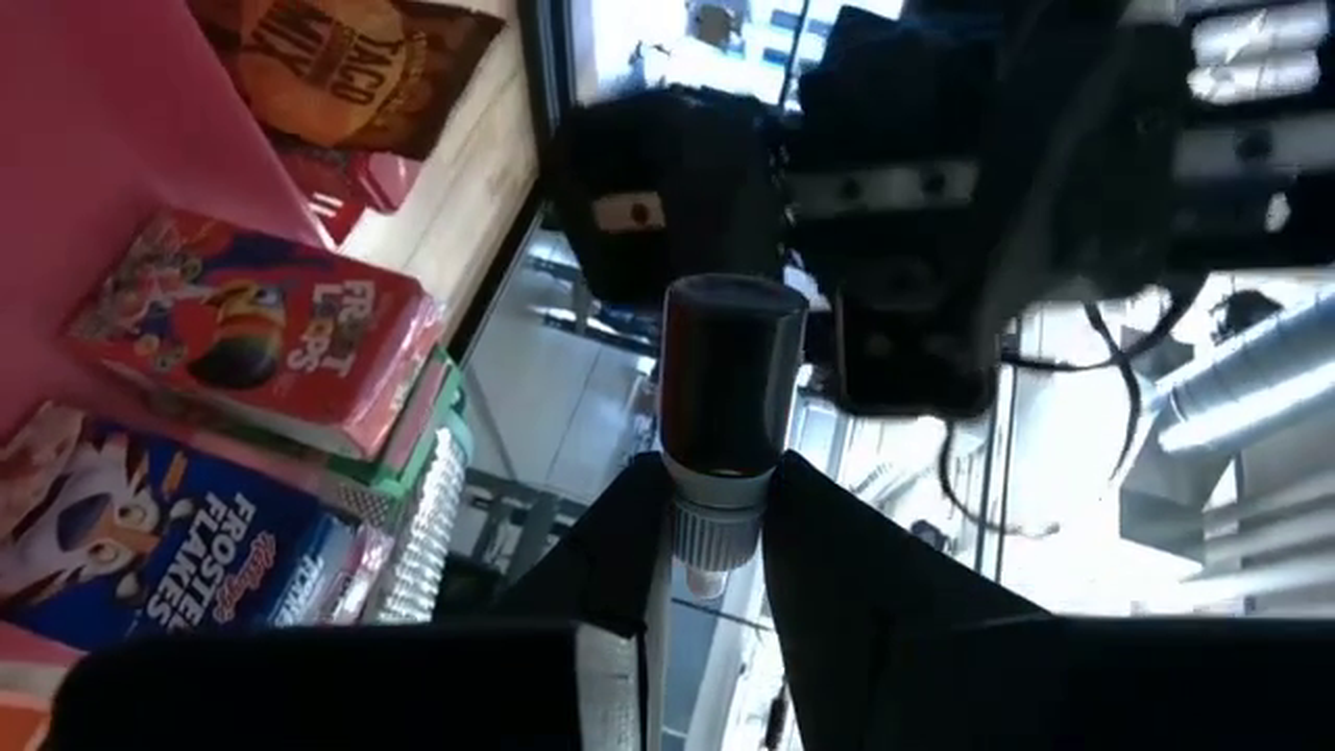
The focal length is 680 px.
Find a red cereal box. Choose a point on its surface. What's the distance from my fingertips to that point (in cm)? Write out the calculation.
Where the fingertips would meet: at (730, 486), depth ≈ 10.9 cm
Red cereal box: at (238, 320), depth ≈ 26.8 cm
Forward = object depth − fingertip depth = 26.8 − 10.9 = 15.9 cm
Right of the fingertips ≈ -18.0 cm
Down from the fingertips ≈ -3.9 cm
Straight-line distance = √(forward² + right² + down²) = √(15.9² + (-18.0)² + (-3.9)²) = 24.3 cm
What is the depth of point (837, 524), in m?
0.078
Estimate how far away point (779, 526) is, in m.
0.089
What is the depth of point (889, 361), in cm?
20.7
